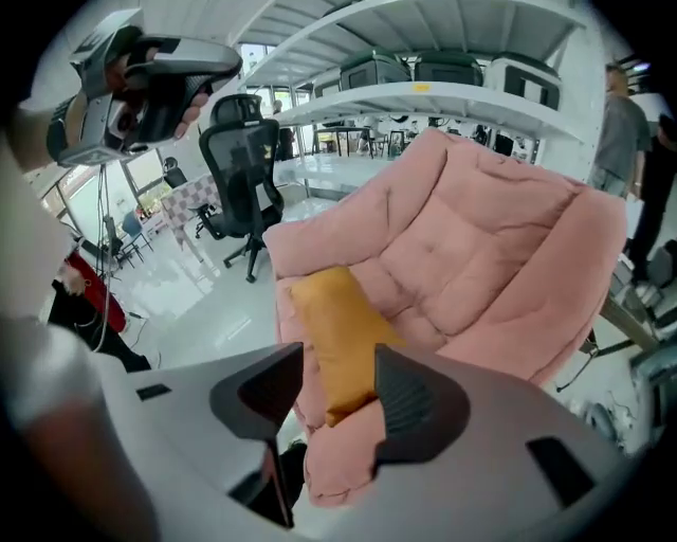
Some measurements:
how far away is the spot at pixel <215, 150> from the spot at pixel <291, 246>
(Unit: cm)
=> approx 72.2 cm
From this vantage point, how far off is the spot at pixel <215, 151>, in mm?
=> The depth is 591 mm.
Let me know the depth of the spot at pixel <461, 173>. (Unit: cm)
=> Roughly 34.7 cm from the viewpoint.
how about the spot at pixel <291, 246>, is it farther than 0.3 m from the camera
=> Yes
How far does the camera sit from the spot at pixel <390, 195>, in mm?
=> Looks like 482 mm.
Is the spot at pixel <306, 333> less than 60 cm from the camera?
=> Yes
